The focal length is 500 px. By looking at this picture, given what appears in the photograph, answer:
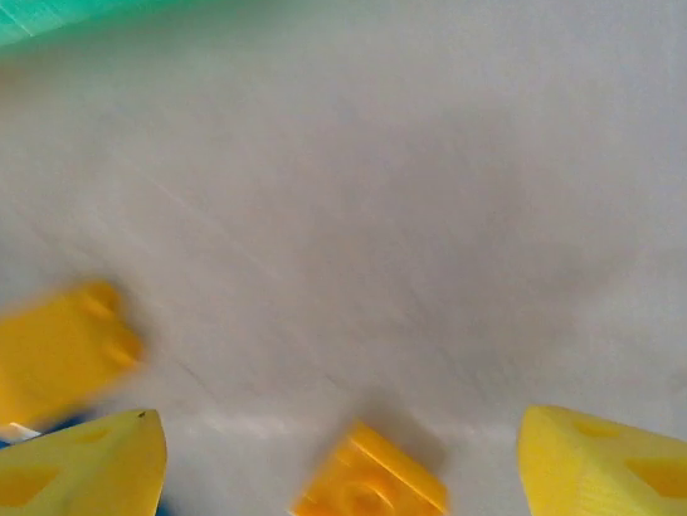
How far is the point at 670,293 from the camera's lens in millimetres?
120

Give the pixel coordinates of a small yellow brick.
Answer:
(369, 497)

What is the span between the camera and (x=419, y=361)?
13.6 centimetres

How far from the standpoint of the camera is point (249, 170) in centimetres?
13.6

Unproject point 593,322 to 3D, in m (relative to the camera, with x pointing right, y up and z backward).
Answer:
(0.062, -0.016, -0.125)

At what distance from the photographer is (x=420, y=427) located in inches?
5.51

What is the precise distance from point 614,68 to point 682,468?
0.280 ft

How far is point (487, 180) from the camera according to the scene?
0.405 feet

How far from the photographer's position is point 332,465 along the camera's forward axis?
138 mm

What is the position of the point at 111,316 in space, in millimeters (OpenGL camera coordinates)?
(-70, -18, -146)

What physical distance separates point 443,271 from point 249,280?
55 mm

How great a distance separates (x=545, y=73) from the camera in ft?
0.380

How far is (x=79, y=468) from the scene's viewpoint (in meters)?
0.067

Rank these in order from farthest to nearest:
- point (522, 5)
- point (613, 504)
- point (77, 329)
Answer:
point (77, 329) → point (522, 5) → point (613, 504)

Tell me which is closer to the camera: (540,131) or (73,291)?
(540,131)

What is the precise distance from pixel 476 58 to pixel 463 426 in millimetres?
96

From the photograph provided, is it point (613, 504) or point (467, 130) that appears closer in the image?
point (613, 504)

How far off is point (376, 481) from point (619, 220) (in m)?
0.091

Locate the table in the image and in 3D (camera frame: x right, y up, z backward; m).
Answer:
[463,195], at (0.030, 0.016, -0.125)
